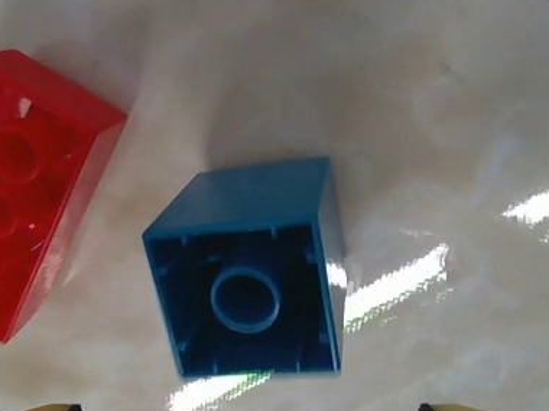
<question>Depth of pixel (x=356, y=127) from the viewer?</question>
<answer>Approx. 0.131 metres.</answer>
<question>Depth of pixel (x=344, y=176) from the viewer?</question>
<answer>Approx. 0.135 metres.</answer>
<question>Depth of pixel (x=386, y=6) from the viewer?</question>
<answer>Approx. 0.121 metres.</answer>
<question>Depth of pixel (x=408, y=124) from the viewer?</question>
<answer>Approx. 0.129 metres.</answer>
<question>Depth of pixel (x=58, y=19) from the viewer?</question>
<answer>Approx. 0.132 metres.</answer>
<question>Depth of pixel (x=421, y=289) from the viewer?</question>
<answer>Approx. 0.142 metres.</answer>
